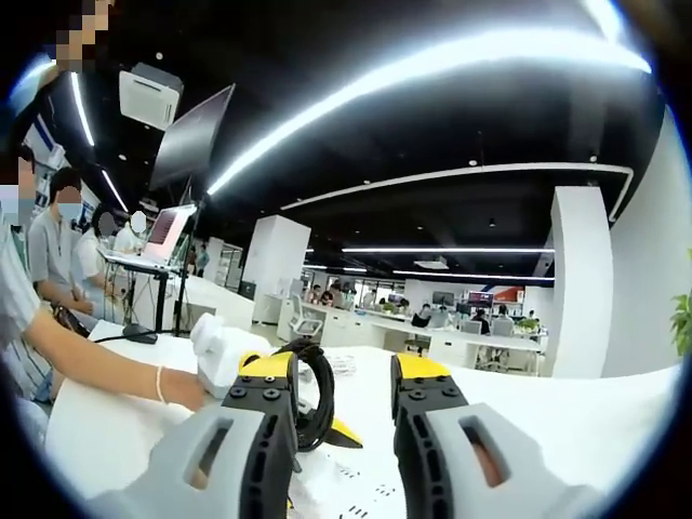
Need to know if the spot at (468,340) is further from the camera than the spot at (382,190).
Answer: No
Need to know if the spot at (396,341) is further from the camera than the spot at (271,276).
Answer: No
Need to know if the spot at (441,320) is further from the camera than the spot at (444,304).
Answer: No
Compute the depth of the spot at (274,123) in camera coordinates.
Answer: The camera is 2.46 m from the spot at (274,123).
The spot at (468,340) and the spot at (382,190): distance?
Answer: 2.50 m or so.
